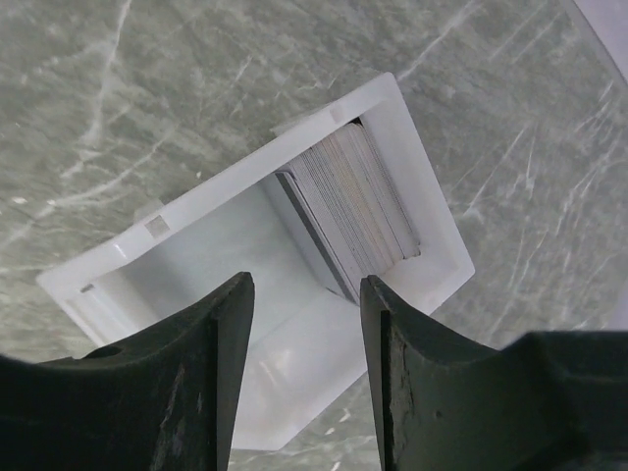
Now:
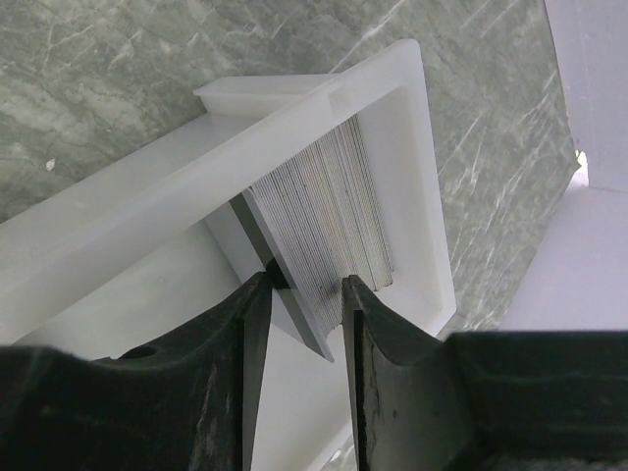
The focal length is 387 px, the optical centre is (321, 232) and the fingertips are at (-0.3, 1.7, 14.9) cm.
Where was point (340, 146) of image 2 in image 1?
[357, 148]
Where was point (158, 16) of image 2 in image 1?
[256, 84]
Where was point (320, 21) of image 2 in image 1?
[362, 72]
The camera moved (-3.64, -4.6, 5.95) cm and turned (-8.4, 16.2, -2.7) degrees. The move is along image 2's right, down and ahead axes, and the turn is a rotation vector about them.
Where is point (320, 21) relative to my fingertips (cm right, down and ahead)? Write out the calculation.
Same point in image 1: (362, 72)
Lens distortion: small
With the camera's turn undone = (362, 72) rotated by (8.4, -16.2, 2.7) degrees = (260, -1)
Shift in x = 260 - 320 = -60 px
Pixels from centre = 260 - 321 = -61 px
Depth = (focal length * move right - pixels from centre * move ahead) / shift = (387 * (-3.64) - (-61) * 5.95) / (-60) = (-1408.68 - (-362.95)) / (-60) = -1045.73 / (-60) = 17.4 cm
Right of the camera ~ 0.0 cm
Down from the camera ~ -9.6 cm
Offset = (right, down, depth) - fingertips = (0.0, -9.6, 17.4) - (-0.3, 1.7, 14.9) = (0.3, -11.3, 2.5) cm
Between the fingers? no
